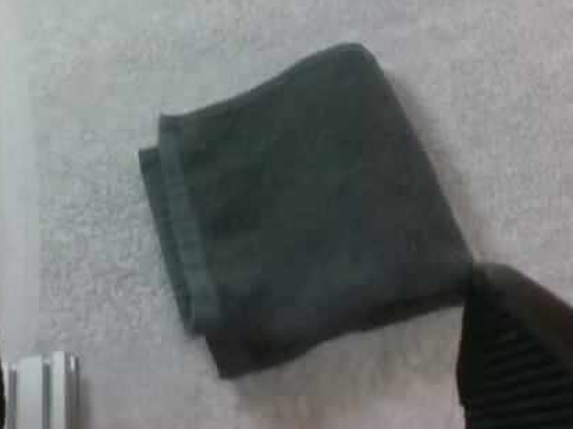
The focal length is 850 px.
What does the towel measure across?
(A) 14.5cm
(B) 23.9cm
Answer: (A) 14.5cm
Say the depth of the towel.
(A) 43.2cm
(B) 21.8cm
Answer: (A) 43.2cm
